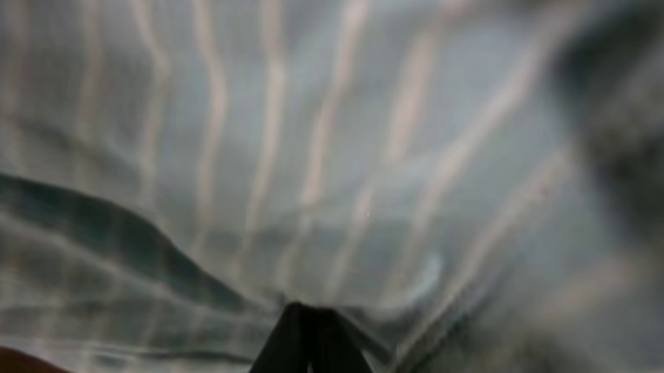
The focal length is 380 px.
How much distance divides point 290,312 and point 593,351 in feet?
0.25

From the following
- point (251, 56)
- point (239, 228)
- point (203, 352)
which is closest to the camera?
point (251, 56)

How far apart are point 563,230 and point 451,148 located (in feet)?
0.10

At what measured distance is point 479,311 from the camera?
0.10 metres

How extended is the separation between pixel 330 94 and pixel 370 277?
0.150 feet

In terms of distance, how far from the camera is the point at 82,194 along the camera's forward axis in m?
0.09

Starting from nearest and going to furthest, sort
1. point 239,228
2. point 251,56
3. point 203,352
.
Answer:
point 251,56
point 239,228
point 203,352

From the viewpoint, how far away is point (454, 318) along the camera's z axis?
10.0 cm

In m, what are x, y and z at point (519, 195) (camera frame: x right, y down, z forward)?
(0.039, 0.002, 0.081)

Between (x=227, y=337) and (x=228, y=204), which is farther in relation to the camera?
(x=227, y=337)

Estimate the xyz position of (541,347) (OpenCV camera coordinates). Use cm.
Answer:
(5.4, 4.1, 10.0)

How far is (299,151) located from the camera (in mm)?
81

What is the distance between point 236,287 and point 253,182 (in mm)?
33

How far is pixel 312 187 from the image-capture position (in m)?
0.09

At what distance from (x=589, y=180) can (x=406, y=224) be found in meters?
0.04

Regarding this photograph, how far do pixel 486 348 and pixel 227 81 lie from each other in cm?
9.4

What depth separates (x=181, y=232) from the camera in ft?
0.31

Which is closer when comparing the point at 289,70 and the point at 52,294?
the point at 289,70

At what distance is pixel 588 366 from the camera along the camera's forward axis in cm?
9.9

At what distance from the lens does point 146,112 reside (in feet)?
0.26

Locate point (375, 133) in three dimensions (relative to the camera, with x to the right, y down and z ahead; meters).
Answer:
(0.009, -0.011, 0.077)

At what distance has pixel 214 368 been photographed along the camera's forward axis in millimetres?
116

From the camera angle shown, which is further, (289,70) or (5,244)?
(5,244)
